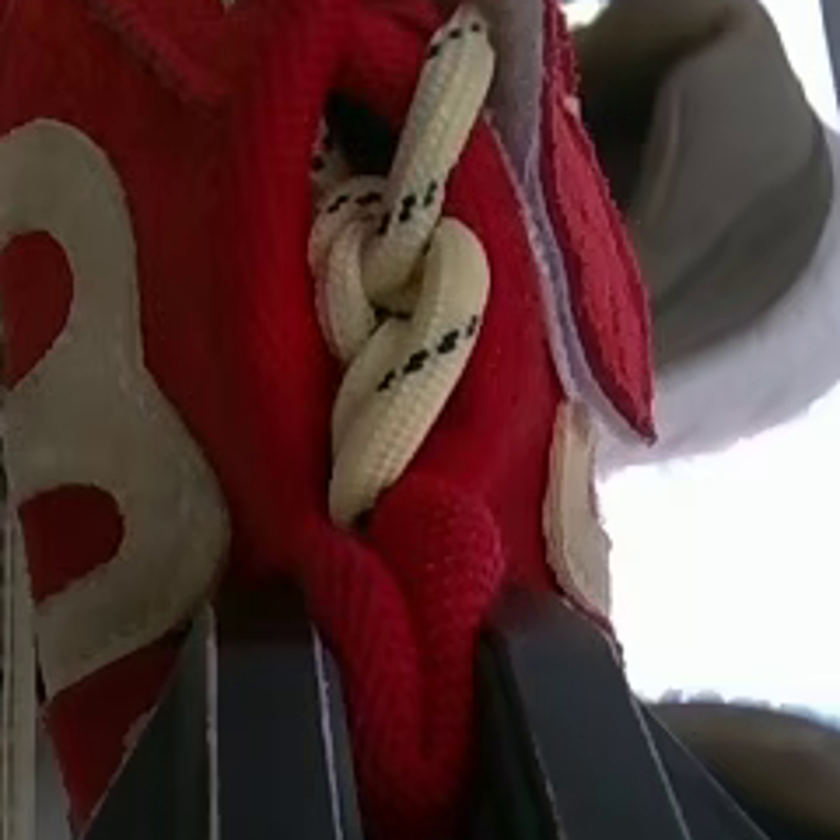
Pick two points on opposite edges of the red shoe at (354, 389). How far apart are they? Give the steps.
Actual span ≈ 5.3 cm
Edges: (7, 448), (645, 340)
Span in pixels = sqrt((645 - 7)^2 + (448 - 340)^2) = 647 px
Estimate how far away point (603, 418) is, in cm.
10.6
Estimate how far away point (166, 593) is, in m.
0.094
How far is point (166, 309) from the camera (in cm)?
9.7
